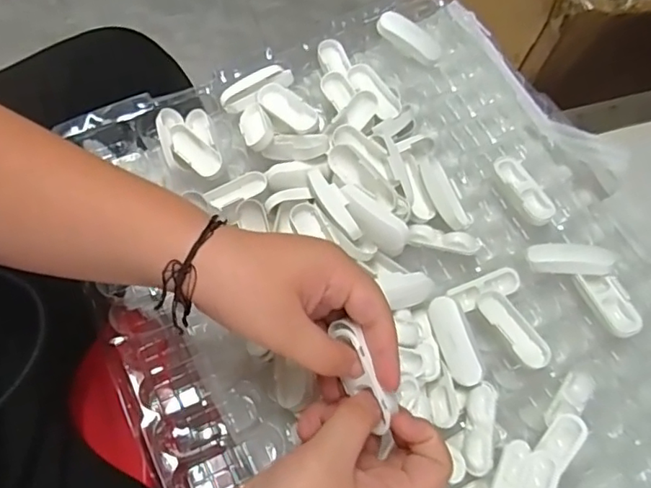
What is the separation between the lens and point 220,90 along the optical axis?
1.664 feet

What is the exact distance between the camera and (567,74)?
866 millimetres

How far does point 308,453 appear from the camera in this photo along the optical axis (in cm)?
29.1

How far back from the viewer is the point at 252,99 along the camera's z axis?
0.499 m

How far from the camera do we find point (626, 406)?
0.419 meters

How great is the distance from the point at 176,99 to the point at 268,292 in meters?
0.279

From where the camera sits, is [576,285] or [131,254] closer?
[131,254]

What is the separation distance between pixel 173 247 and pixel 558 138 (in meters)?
0.376

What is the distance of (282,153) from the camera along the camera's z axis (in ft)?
1.495

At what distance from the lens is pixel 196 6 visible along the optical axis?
53.76 inches

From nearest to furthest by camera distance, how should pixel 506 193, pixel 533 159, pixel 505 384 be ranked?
pixel 505 384 < pixel 506 193 < pixel 533 159

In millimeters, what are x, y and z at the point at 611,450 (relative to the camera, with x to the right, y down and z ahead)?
(201, 146, 412)

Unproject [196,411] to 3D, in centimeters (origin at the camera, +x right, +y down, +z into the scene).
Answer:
(-9.3, 12.0, 39.6)

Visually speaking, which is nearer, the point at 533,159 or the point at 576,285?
the point at 576,285

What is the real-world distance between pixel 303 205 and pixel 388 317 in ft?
0.466

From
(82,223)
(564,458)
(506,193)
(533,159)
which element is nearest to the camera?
(82,223)

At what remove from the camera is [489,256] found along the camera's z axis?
467mm

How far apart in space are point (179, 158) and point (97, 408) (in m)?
0.252

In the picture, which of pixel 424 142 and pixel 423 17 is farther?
pixel 423 17

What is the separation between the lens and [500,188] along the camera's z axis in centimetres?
48.4

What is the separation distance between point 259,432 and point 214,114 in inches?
10.98

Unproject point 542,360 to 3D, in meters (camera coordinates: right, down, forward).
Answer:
(0.157, 0.085, 0.422)

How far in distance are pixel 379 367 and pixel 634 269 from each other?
0.278 m
